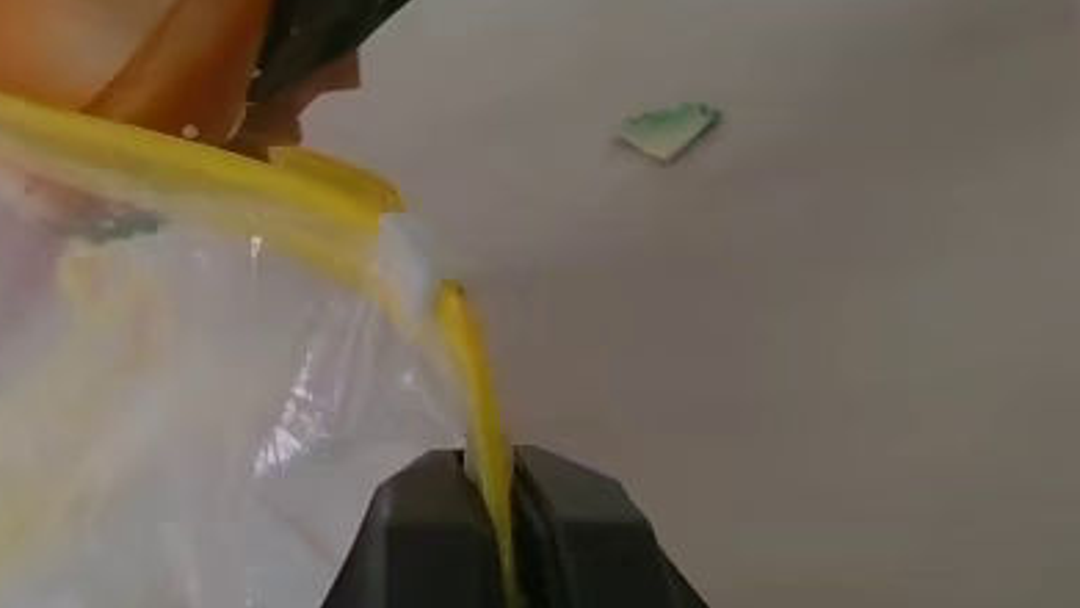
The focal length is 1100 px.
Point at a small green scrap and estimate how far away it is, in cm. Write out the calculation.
Pixel: (664, 134)
Edge pixels: (630, 143), (719, 123)
Apparent size = √((719 − 630)² + (143 − 123)²) = 91 px
Actual size ≈ 2.1 cm
Depth = focal length × actual size ÷ apparent size = 1100 × 2.1 ÷ 91 = 25.4 cm
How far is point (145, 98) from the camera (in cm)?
12.7
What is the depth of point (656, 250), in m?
0.23
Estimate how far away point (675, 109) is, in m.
0.25
